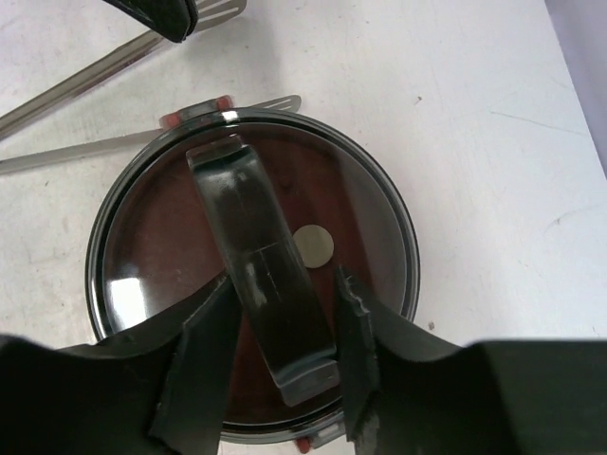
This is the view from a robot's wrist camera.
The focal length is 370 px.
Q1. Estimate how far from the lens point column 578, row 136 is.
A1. Around 14.3 inches.

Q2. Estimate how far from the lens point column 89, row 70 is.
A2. Around 12.1 inches.

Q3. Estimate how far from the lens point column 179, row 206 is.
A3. Around 6.1 inches.

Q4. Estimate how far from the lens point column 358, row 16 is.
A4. Around 13.8 inches.

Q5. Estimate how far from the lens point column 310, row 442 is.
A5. Around 6.1 inches.

